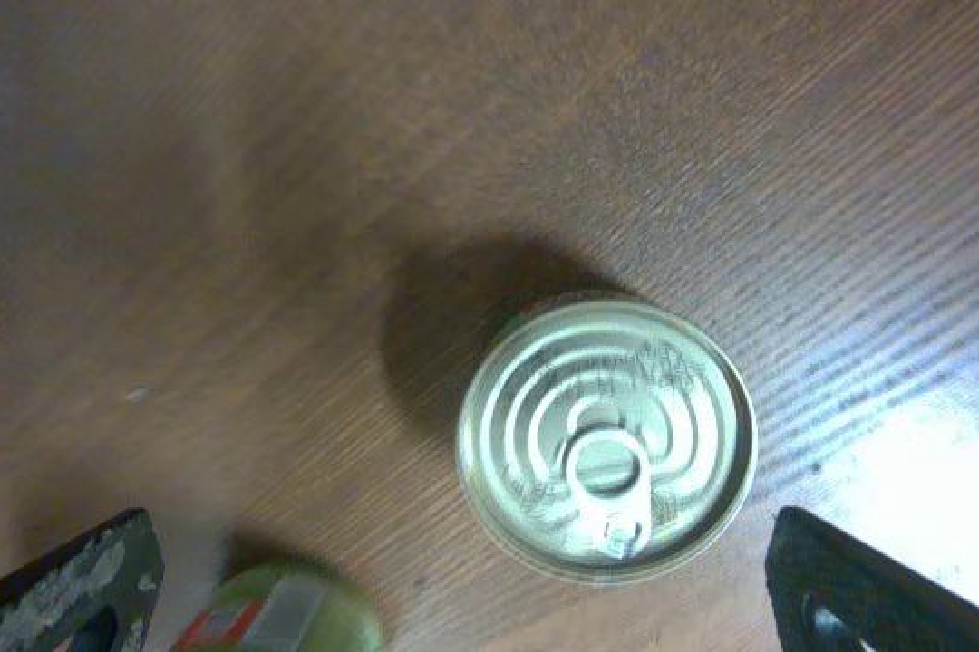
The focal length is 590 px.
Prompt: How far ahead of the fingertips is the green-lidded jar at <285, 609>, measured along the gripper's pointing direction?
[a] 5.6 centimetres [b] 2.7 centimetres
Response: a

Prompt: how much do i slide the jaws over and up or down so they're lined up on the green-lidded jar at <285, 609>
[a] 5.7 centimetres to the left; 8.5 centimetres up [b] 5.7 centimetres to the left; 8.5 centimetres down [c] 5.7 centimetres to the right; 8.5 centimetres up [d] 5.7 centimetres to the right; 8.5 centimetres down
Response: b

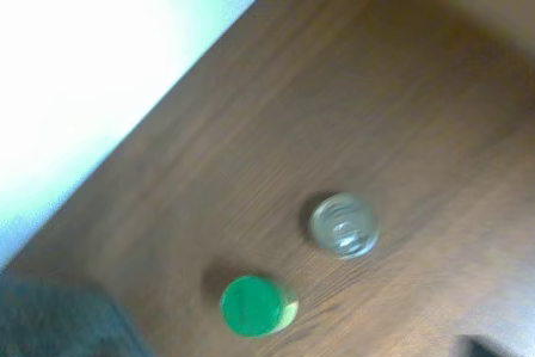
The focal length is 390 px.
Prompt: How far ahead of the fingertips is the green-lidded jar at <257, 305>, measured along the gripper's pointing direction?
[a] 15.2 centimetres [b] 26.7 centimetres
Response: b

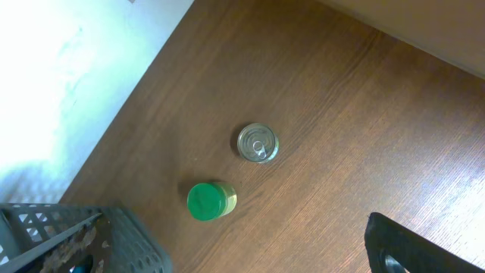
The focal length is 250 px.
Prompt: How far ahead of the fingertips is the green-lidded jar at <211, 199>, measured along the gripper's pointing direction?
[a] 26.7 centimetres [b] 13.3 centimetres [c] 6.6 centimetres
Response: a

